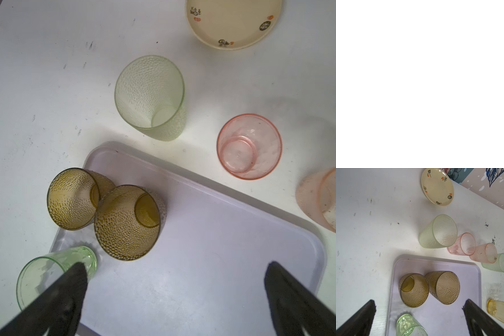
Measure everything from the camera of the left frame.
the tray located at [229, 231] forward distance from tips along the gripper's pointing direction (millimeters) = 154
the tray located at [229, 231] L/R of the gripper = right
